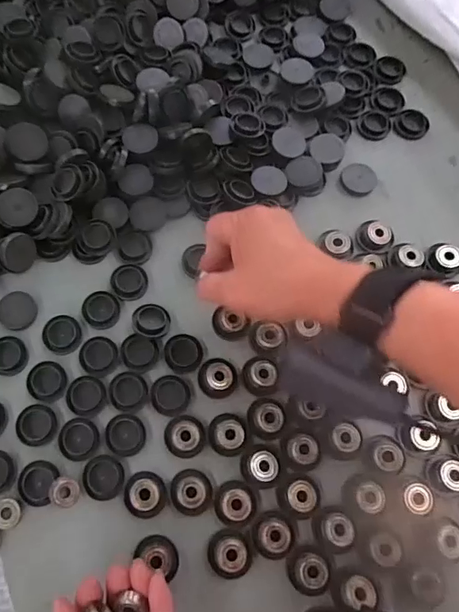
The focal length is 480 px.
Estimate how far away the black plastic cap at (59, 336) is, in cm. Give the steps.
Endpoints: (42, 334), (82, 334)
Actual size ~ 3.4 cm
Size in pixels = 82 - 42 = 40 px
Depth = focal length * actual size / size in pixels = 480 * 3.4 / 40 = 40.8 cm
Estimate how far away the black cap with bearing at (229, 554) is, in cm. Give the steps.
Endpoints: (229, 528), (229, 579)
Actual size ~ 3.6 cm
Size in pixels = 579 - 528 = 51 px
Depth = focal length * actual size / size in pixels = 480 * 3.6 / 51 = 33.9 cm
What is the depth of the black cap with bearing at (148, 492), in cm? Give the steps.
Endpoints: (145, 471), (145, 518)
Actual size ~ 3.5 cm
Size in pixels = 518 - 471 = 47 px
Depth = focal length * actual size / size in pixels = 480 * 3.5 / 47 = 35.7 cm
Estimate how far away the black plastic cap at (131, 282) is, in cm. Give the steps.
Endpoints: (109, 282), (148, 282)
Actual size ~ 3.4 cm
Size in pixels = 148 - 109 = 39 px
Depth = focal length * actual size / size in pixels = 480 * 3.4 / 39 = 41.8 cm
